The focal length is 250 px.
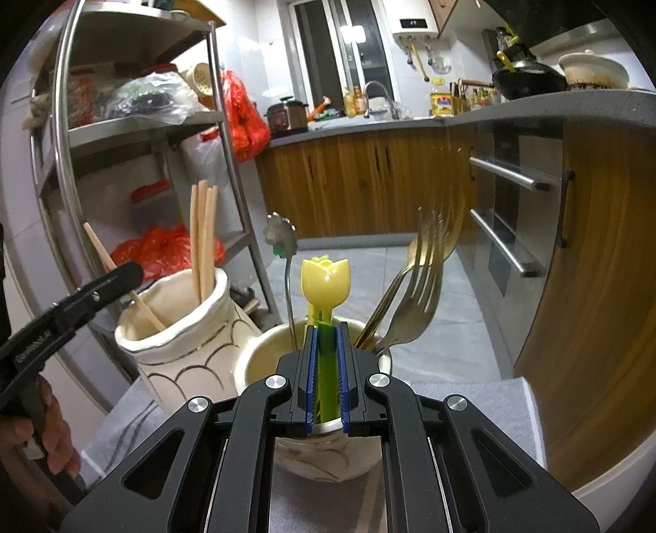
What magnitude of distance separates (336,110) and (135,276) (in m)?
2.146

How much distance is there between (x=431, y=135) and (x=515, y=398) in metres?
1.419

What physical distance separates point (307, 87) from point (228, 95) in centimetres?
99.7

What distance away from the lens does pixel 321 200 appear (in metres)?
1.553

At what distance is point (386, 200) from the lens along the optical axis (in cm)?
145.7

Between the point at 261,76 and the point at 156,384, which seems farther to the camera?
the point at 261,76

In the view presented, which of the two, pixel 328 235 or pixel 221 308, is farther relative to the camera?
pixel 328 235

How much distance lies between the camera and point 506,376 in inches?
23.05

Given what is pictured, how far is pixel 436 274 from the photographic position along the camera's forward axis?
9.6cm

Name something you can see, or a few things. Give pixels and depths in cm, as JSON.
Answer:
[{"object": "grey striped cloth", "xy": [502, 408], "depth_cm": 14.9}, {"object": "flower-topped spoon", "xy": [281, 237], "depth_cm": 14.6}, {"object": "round cream holder", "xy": [262, 361], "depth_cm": 13.6}, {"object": "yellow tulip-topped utensil", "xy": [324, 279], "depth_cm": 12.4}]

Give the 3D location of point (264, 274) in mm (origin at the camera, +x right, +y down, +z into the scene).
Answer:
(-243, 13, 936)

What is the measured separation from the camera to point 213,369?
0.116m

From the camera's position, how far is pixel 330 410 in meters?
0.113

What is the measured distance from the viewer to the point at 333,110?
5.821 ft

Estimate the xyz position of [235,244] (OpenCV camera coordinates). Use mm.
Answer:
(-297, -86, 762)

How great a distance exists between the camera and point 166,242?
1.889ft

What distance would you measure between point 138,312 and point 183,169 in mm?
1038

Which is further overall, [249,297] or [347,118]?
[347,118]
